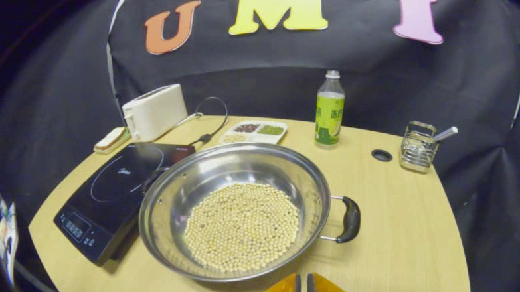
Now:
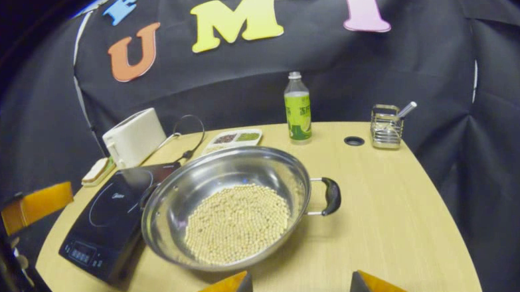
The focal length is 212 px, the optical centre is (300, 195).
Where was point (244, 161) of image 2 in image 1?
[261, 159]
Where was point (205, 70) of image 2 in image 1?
[239, 54]
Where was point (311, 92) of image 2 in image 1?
[347, 95]
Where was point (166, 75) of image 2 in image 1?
[198, 53]
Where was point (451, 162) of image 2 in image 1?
[473, 192]
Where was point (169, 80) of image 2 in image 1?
[201, 59]
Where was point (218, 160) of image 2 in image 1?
[235, 152]
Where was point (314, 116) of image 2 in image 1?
[345, 120]
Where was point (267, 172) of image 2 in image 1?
[284, 175]
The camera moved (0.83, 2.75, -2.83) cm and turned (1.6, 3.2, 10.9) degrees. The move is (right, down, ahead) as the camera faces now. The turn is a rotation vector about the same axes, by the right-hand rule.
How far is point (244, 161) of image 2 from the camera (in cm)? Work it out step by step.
In image 1: (261, 159)
Lens distortion: too large to triangulate
Depth by eye ≈ 39.0 cm
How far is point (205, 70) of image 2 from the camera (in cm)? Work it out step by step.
In image 1: (239, 54)
Lens distortion: too large to triangulate
Depth by eye ≈ 59.6 cm
